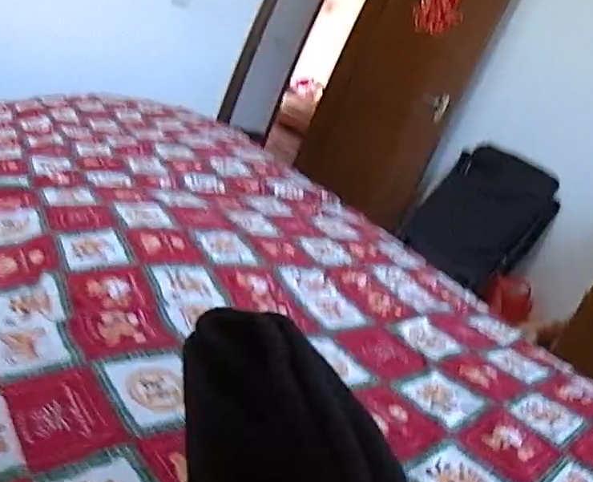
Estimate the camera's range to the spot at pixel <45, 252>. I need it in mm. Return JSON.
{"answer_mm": 526}
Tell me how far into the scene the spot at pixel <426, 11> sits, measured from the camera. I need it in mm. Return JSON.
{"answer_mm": 2608}
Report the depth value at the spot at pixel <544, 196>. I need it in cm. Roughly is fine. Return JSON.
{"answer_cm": 212}
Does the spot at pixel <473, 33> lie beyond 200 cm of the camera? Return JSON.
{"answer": true}
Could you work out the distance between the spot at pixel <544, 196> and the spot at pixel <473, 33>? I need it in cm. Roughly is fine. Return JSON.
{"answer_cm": 100}
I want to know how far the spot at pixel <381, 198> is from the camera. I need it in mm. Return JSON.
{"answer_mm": 2794}
